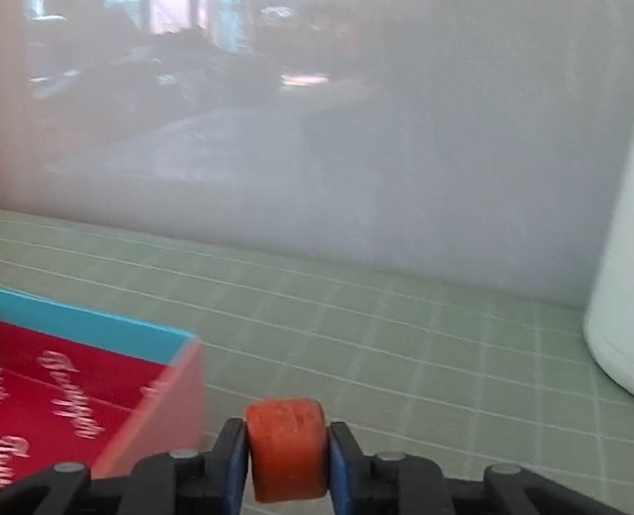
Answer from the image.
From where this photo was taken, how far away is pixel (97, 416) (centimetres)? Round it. Roughly 25 centimetres.
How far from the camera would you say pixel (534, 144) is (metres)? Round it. Estimated at 0.36 metres.
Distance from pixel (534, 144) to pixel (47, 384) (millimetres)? My estimate is 364 millimetres.
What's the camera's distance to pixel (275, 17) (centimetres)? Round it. It's roughly 40 centimetres from the lens.
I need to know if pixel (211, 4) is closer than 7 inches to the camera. Nope
